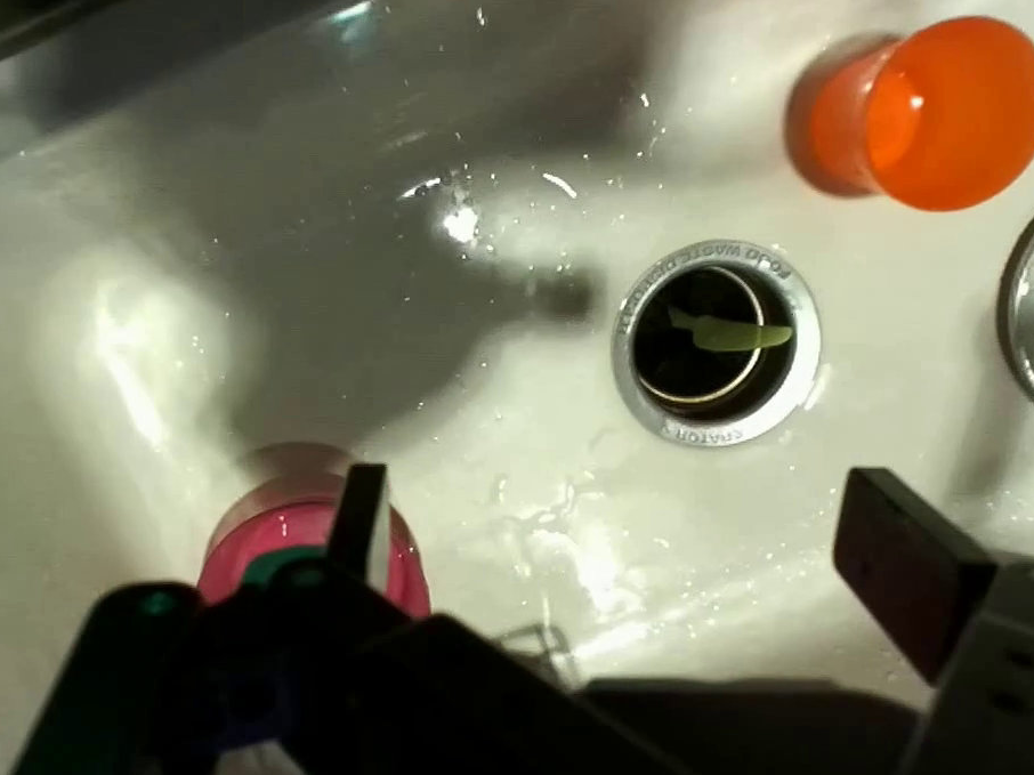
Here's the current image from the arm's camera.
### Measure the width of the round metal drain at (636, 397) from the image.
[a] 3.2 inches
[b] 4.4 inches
[b]

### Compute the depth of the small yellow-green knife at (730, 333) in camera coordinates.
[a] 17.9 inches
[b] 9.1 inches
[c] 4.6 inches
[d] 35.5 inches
[a]

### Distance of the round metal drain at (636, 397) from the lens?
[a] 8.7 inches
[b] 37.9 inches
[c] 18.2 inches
[c]

